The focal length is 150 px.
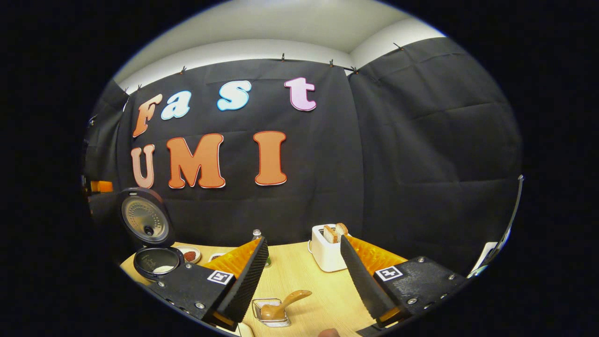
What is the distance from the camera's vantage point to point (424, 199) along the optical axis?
1.694 ft

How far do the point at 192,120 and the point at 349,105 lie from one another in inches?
38.81

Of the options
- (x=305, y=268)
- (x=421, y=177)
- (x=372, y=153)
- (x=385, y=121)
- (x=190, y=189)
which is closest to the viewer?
(x=305, y=268)

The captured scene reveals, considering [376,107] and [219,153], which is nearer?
[219,153]

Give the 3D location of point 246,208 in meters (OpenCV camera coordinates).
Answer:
(-0.291, 0.224, 0.728)

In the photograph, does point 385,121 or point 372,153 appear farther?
point 372,153

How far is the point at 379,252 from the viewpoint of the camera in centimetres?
9.6

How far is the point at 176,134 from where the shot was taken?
59.5cm

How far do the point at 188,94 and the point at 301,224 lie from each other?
45.30 inches

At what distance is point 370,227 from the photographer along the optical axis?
2.617 feet

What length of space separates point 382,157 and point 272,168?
0.622 m

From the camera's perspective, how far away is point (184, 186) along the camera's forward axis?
0.624 meters

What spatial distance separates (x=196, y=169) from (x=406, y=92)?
4.063ft

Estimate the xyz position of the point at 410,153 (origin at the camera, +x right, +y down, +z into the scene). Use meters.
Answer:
(0.546, -0.102, 0.602)

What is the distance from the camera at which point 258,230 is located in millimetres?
518

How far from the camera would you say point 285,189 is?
784 millimetres

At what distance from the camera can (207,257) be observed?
1.684 feet
